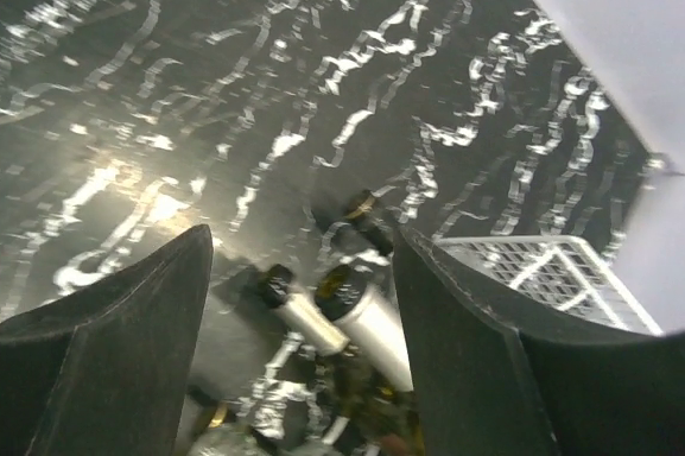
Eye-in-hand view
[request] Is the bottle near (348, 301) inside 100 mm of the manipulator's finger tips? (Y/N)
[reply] Y
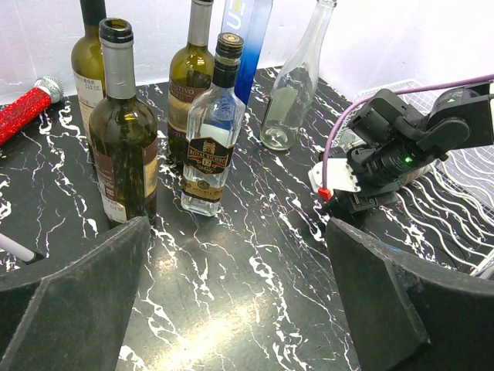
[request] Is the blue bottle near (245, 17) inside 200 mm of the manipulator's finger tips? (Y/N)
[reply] N
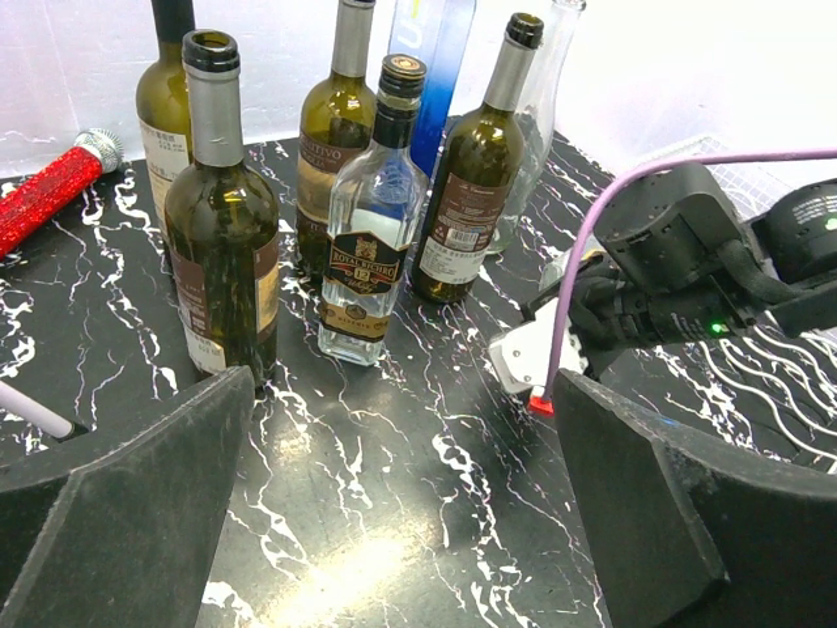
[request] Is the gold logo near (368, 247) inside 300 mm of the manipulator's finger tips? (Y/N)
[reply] Y
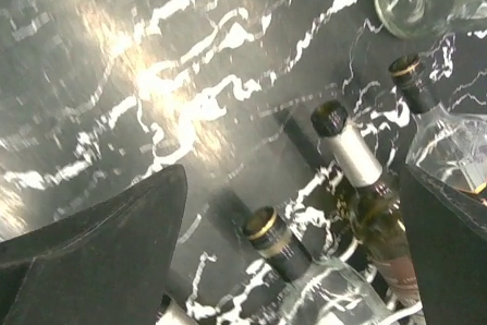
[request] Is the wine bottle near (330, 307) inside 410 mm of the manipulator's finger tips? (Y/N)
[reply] Y
